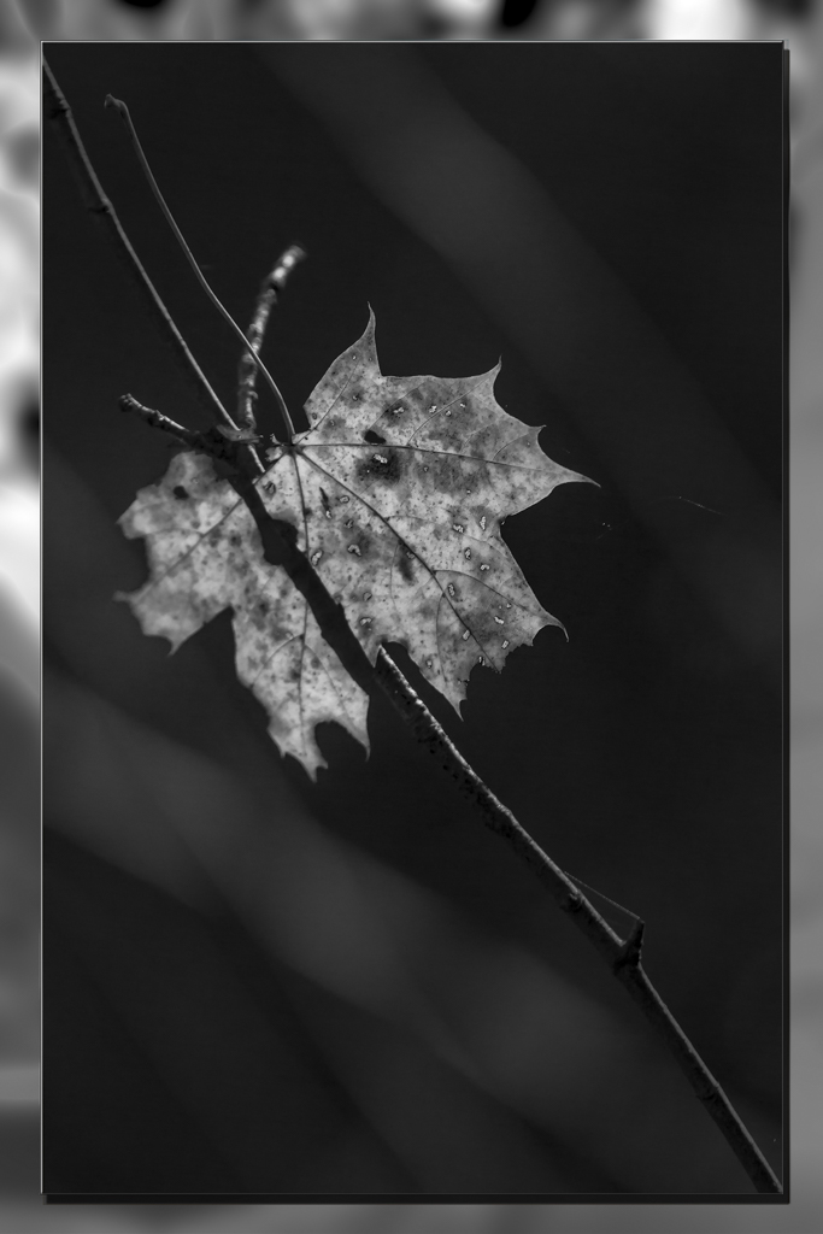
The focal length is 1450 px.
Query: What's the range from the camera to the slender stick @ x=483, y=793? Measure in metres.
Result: 0.365 m
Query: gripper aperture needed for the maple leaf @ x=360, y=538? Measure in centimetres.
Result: 11.0 cm
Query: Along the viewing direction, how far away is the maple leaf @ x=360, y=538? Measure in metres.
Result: 0.365 m
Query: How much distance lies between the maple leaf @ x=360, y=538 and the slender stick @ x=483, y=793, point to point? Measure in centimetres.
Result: 7.1 cm
